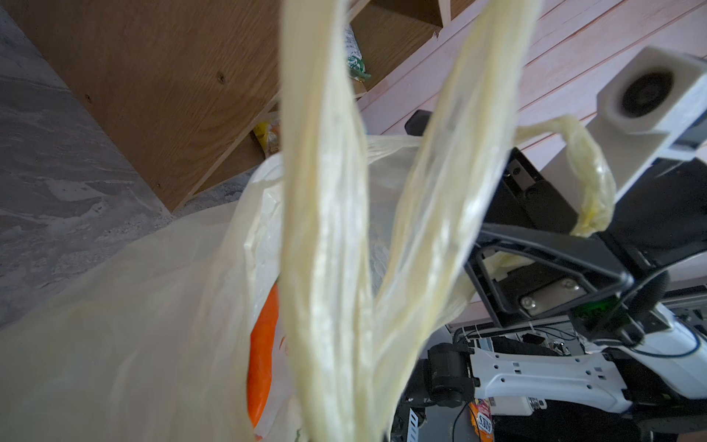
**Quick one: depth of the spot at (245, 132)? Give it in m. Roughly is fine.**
0.21 meters

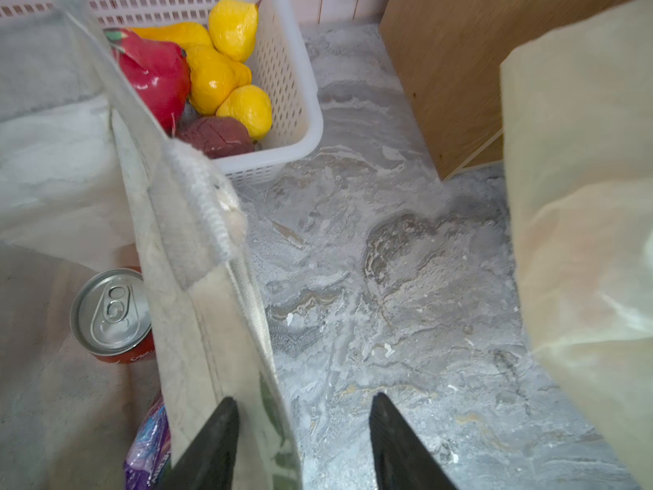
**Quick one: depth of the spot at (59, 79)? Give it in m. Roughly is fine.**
0.10 meters

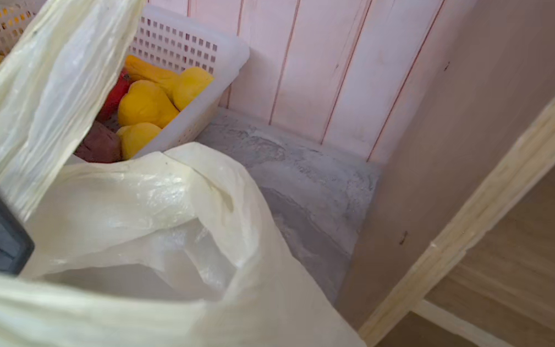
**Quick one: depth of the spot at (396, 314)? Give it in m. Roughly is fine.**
0.19 meters

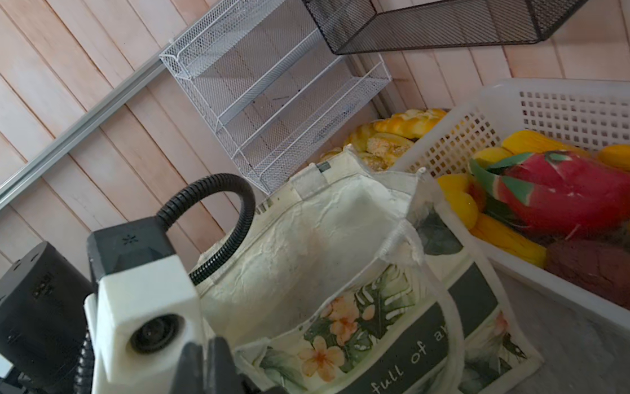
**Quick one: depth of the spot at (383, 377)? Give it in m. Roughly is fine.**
0.41 meters

